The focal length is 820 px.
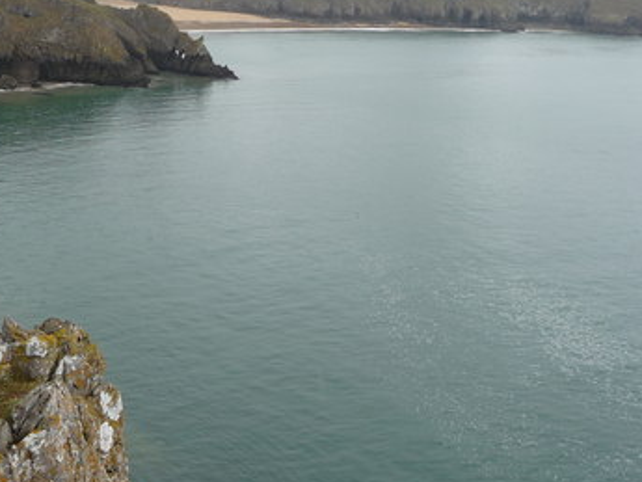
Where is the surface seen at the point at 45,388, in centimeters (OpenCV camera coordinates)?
(-569, 304, 1644)

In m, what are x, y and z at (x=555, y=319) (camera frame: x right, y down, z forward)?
(11.43, 3.83, 41.62)

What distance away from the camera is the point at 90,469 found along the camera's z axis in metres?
17.0

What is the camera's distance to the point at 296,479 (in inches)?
1084

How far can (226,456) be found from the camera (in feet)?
93.1

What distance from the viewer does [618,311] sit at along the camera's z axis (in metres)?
43.2

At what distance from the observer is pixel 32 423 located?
52.0 feet

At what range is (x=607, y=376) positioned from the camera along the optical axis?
118 feet

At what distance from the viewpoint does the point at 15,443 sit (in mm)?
15446

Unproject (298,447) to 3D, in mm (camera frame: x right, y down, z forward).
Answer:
(-837, 7338, 29226)

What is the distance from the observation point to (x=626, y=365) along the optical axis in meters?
37.3

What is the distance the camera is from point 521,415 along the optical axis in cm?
3237
